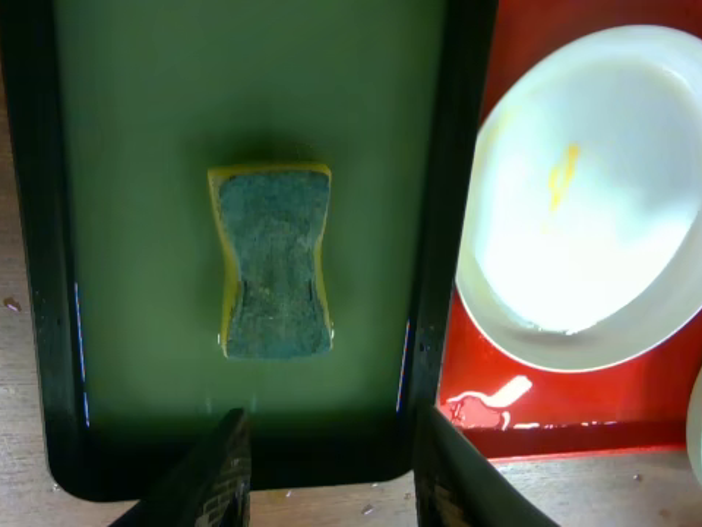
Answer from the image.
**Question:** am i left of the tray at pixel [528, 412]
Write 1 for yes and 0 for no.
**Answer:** 1

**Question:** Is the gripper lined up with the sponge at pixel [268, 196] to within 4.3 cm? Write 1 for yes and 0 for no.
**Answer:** 1

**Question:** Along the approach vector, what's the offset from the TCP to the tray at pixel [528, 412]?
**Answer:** 16.5 cm forward.

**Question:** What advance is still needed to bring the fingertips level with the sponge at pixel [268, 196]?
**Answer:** Around 13.2 cm forward.

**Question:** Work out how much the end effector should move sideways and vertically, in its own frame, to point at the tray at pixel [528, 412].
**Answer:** The gripper should go 12.6 cm right and 15.0 cm down.

